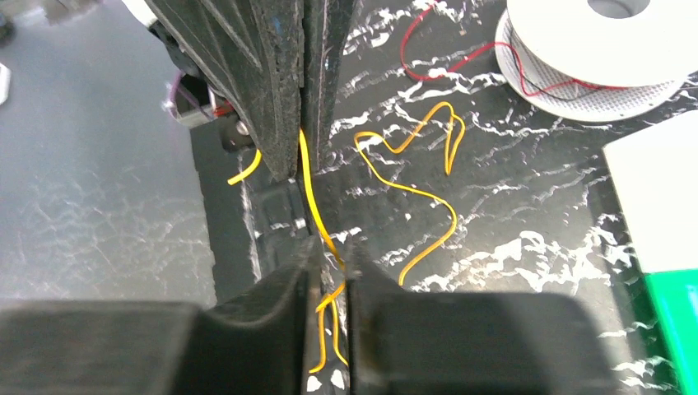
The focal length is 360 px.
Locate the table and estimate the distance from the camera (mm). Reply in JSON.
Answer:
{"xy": [510, 197], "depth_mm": 366}

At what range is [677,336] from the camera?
27.8 cm

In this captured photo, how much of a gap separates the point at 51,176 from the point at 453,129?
1.784 ft

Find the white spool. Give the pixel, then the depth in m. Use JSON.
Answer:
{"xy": [601, 41], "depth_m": 0.326}

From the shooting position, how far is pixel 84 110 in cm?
51.7

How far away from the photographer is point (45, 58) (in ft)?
1.85

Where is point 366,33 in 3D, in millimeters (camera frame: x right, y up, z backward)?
(22, 217, -459)

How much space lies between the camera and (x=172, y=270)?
16.36 inches

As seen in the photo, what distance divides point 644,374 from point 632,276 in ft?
0.27

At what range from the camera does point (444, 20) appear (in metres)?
0.44

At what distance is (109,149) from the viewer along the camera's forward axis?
1.598ft

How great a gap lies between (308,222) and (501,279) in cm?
20.9

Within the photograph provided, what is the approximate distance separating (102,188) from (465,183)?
0.46 meters

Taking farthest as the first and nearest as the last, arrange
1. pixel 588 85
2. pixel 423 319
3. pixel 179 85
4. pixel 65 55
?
pixel 65 55
pixel 179 85
pixel 588 85
pixel 423 319

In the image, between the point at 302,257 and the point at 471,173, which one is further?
the point at 471,173

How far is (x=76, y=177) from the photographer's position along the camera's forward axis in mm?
485

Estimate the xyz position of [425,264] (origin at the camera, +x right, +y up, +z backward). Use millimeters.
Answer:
(78, -64, -363)

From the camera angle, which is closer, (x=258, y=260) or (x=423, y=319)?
(x=423, y=319)

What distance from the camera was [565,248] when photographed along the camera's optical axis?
0.34 metres

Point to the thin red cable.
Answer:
(402, 51)
